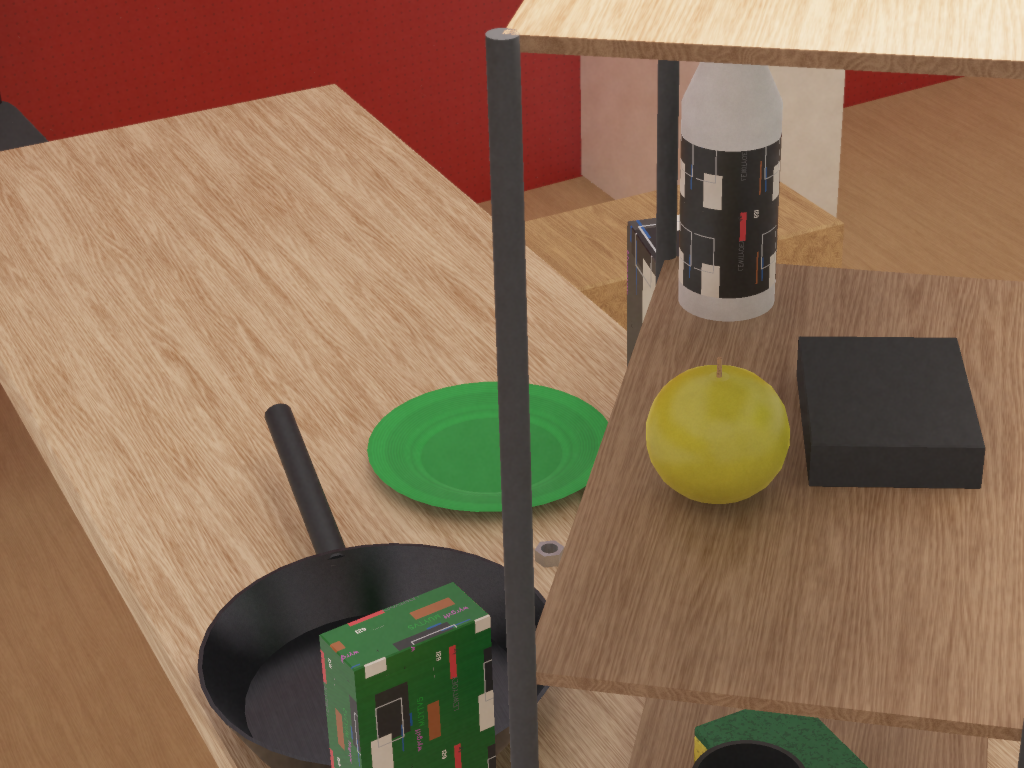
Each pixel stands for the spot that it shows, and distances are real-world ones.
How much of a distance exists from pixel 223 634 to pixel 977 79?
3.46 m

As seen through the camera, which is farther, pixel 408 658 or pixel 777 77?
pixel 777 77

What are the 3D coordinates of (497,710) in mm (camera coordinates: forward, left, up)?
(1327, 10, -216)

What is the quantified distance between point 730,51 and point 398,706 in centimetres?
51.5

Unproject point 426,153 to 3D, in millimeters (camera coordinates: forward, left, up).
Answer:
(3864, 164, 443)

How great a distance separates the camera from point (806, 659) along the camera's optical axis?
887 millimetres

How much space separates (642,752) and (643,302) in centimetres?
41.7

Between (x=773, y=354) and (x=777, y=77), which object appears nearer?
(x=773, y=354)

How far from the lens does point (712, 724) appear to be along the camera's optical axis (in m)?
1.24

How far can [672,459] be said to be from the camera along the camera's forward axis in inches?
38.15

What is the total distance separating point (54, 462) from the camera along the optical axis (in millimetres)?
1632

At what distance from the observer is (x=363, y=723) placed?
110.8 cm

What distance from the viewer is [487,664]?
1143mm

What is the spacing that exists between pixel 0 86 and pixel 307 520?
2.14 meters

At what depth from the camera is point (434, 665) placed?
3.673 feet

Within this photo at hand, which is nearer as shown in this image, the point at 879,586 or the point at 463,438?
the point at 879,586

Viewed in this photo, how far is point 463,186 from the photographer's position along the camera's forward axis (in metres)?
3.94
